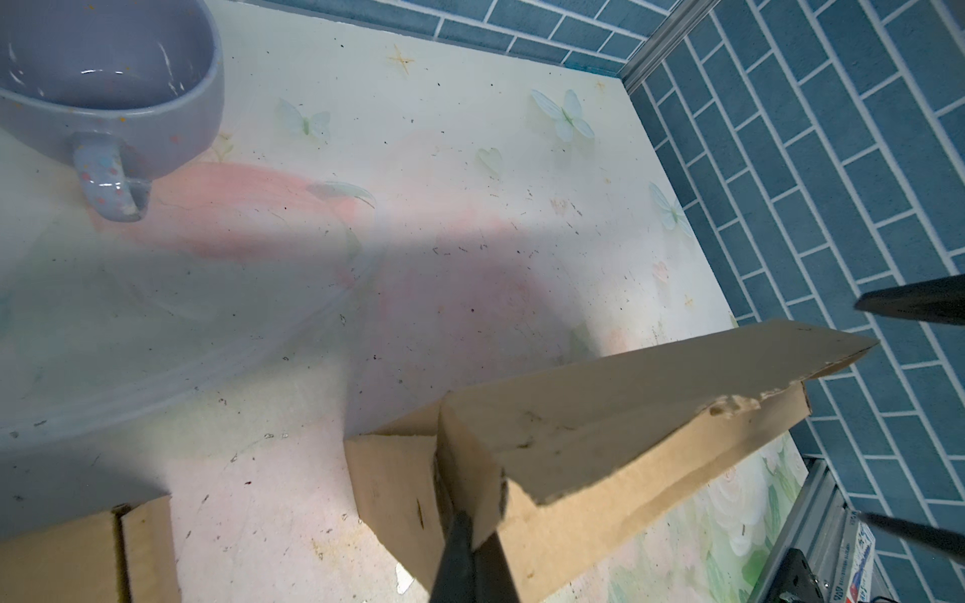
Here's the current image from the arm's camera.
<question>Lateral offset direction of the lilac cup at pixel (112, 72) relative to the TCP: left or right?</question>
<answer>I'm going with left.</answer>
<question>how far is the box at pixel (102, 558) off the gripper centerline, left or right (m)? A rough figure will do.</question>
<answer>Close to 0.15 m left.</answer>
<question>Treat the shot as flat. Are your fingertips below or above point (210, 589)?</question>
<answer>The fingertips appear above point (210, 589) in the shot.</answer>
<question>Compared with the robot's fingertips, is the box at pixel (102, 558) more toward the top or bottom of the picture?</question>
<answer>The box at pixel (102, 558) is nearer the bottom of the picture than the robot's fingertips.</answer>
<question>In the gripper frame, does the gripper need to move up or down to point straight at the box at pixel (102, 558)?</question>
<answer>Shift down.</answer>
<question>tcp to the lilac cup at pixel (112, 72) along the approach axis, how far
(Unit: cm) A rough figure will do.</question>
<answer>21 cm more.</answer>
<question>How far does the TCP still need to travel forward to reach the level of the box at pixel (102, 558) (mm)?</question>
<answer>The box at pixel (102, 558) is 25 mm ahead.</answer>
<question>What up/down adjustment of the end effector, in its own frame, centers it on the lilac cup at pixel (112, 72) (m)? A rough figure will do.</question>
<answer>The gripper should go 0.13 m up.</answer>
